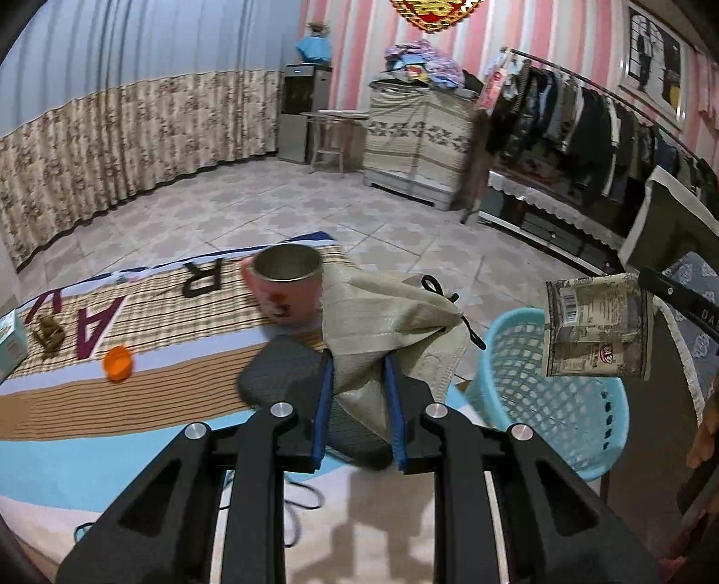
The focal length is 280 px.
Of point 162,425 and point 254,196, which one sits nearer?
point 162,425

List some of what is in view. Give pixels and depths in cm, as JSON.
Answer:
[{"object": "bed", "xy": [174, 390], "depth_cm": 21.7}, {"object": "wrapper", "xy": [596, 330], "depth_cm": 18.5}, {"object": "cup", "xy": [290, 289], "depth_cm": 26.1}, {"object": "cloth pouch", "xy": [395, 317], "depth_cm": 11.8}, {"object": "basket", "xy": [563, 408], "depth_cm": 34.1}]

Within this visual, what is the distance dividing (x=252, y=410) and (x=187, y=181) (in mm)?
2452

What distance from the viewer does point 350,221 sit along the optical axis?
161.7cm

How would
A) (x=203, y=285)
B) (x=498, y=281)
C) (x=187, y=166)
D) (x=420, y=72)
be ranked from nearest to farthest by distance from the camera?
(x=203, y=285), (x=498, y=281), (x=420, y=72), (x=187, y=166)

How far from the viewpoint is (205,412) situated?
8.22 inches

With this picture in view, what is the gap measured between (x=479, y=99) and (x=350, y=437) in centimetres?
192.0

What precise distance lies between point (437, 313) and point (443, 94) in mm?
1947

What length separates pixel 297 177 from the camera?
85.68 inches

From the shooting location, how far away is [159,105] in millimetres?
1413

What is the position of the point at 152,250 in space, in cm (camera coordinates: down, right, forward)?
(-20.9, -106.7, 116.6)

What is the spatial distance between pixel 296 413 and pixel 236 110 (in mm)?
2835

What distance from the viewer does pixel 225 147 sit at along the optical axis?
2183 mm

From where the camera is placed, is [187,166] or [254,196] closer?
[254,196]

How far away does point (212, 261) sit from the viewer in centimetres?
36.9

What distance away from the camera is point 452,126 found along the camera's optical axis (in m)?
1.584

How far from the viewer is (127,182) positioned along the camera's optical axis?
1.518m

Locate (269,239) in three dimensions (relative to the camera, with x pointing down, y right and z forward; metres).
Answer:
(-0.263, -0.447, 1.352)
